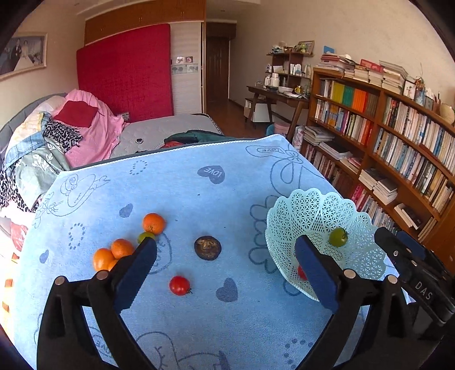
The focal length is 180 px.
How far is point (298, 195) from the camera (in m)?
0.29
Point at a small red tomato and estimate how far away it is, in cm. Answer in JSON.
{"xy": [179, 285], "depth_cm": 19.9}
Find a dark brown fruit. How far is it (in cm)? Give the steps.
Position in the image: (207, 248)
Edges: (194, 248), (221, 248)
Size in the image = 221 − 194 = 27 px
True size ≈ 4.0 cm
Distance from the camera = focal length × true size ÷ size in the image = 180 × 4.0 ÷ 27 = 26.7 cm
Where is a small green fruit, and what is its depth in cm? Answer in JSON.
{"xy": [338, 235], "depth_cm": 24.5}
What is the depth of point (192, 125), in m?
1.78
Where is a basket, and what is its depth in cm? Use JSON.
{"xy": [312, 213], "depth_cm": 29.7}
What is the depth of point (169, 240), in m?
0.28
